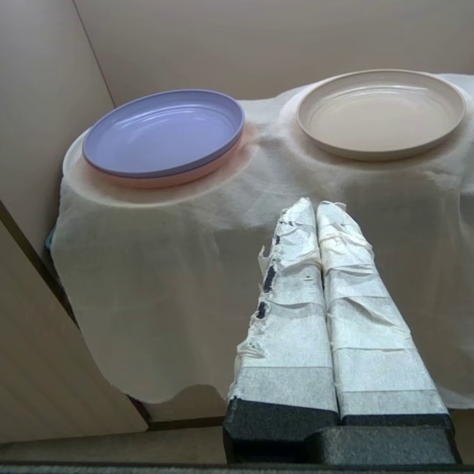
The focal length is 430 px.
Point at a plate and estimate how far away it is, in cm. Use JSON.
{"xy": [379, 114], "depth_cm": 53.7}
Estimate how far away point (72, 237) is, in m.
0.472
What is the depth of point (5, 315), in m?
0.523
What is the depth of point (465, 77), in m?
0.596
